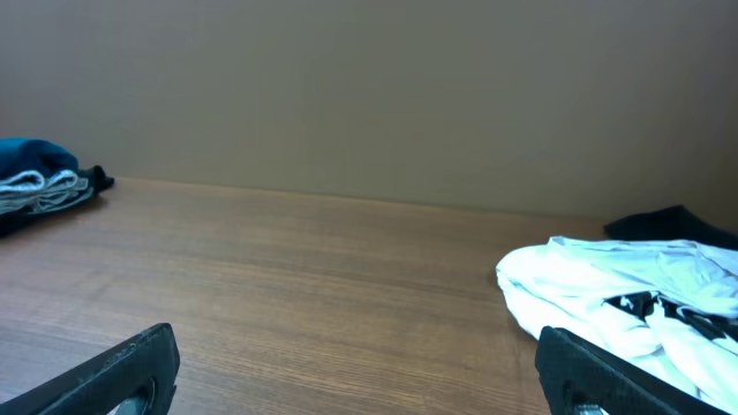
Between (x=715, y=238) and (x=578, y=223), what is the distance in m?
0.16

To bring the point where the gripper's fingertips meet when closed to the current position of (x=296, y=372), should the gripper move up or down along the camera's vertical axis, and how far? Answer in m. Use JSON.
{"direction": "down", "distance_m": 0.106}

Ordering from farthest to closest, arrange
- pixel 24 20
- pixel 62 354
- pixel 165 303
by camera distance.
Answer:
pixel 24 20, pixel 165 303, pixel 62 354

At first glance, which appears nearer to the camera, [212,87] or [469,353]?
[469,353]

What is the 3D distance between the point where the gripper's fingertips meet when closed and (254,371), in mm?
263

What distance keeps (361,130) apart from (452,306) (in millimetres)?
320

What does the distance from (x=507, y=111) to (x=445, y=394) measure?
40.5 cm

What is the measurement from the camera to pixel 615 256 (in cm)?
46.3

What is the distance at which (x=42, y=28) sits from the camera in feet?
2.09

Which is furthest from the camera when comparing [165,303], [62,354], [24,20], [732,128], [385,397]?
[24,20]

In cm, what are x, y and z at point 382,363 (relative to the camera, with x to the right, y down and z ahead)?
(1.5, 13.7, 32.6)

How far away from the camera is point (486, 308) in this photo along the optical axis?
1.294 feet

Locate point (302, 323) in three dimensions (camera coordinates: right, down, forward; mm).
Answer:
(-62, 116, 371)

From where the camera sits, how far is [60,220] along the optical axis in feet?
1.85

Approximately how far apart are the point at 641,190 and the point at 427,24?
403 mm

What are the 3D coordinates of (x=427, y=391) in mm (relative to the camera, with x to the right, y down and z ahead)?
(50, 150, 300)

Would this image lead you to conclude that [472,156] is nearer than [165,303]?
No

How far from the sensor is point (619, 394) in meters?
0.07

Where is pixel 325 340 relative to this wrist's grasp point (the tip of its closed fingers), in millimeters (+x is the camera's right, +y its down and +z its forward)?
(-37, 91, 255)

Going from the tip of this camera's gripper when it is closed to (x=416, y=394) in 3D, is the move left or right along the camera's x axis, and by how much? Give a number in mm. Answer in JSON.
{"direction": "right", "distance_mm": 41}

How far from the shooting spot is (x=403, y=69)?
54.5 centimetres

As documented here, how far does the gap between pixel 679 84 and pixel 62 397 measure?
25.70 inches

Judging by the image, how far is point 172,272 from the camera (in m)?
0.45

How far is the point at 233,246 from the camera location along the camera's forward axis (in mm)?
505

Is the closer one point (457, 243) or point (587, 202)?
point (457, 243)

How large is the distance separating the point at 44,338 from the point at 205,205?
30.2 centimetres

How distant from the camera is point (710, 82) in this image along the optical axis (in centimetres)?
47.5
